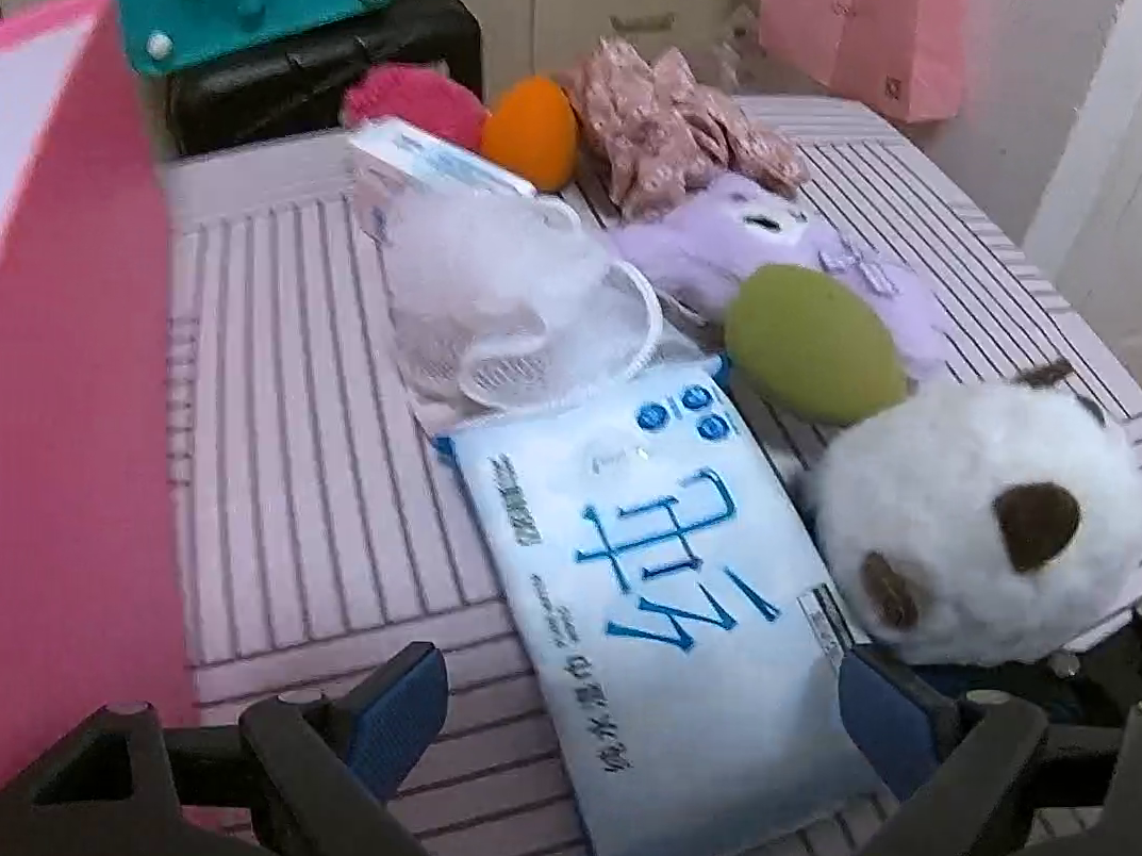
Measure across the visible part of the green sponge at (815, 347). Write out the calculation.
Real size: about 3.8 cm
Opposite edges: (766, 397), (863, 300)
Size in the image = sqrt((863 - 766)^2 + (397 - 300)^2) = 137 px
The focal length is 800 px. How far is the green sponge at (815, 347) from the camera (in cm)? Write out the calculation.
Distance = focal length * real size / size in the image = 800 * 3.8 / 137 = 22.2 cm
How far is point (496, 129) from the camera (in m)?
0.272
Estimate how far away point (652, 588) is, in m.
0.175
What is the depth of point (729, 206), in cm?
23.9
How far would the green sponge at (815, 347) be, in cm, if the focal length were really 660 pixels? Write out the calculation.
Distance = focal length * real size / size in the image = 660 * 3.8 / 137 = 18.3 cm
